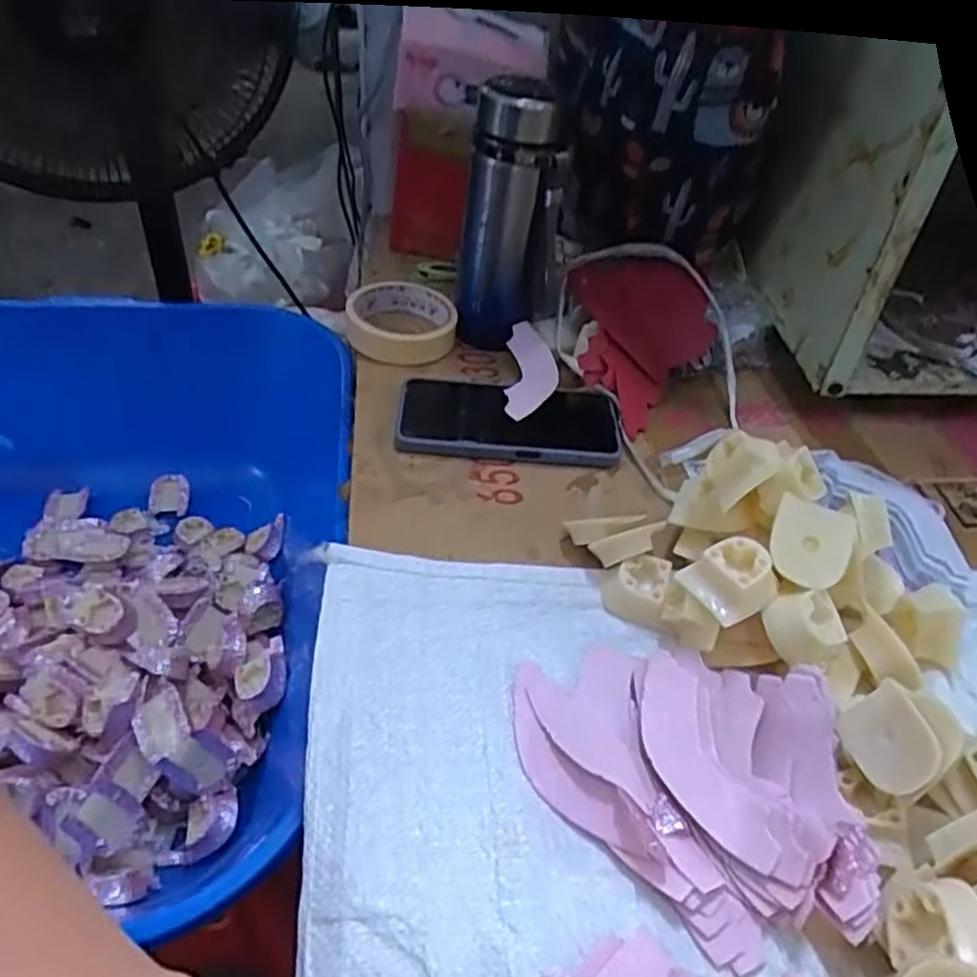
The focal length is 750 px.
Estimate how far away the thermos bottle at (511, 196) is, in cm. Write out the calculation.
Edge pixels: (528, 77), (497, 350)
Physical span ≈ 21.9 cm
Span in pixels = √((528 − 497)² + (350 − 77)²) = 275 px
Depth = focal length × physical span / span in pixels = 750 × 21.9 / 275 = 59.7 cm
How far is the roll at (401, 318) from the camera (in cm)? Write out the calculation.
Edge pixels: (345, 322), (457, 322)
Physical span ≈ 9.7 cm
Span in pixels = 457 − 345 = 112 px
Depth = focal length × physical span / span in pixels = 750 × 9.7 / 112 = 65.0 cm
